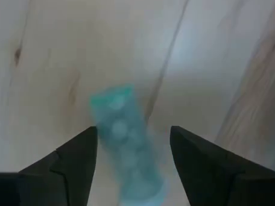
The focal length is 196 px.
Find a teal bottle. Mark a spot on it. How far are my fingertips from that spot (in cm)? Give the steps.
Where the fingertips would meet: pixel (134, 132), depth ~ 10.9 cm
Teal bottle: pixel (124, 142), depth ~ 11.4 cm
Forward = object depth - fingertip depth = 11.4 - 10.9 = 0.5 cm
Right of the fingertips ~ -0.5 cm
Down from the fingertips ~ 0.7 cm
Distance = sqrt(forward**2 + right**2 + down**2) = sqrt(0.5**2 + (-0.5)**2 + 0.7**2) = 1.0 cm
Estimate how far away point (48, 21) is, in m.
0.096
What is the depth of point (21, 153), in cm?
11.4
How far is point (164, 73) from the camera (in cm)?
10.6
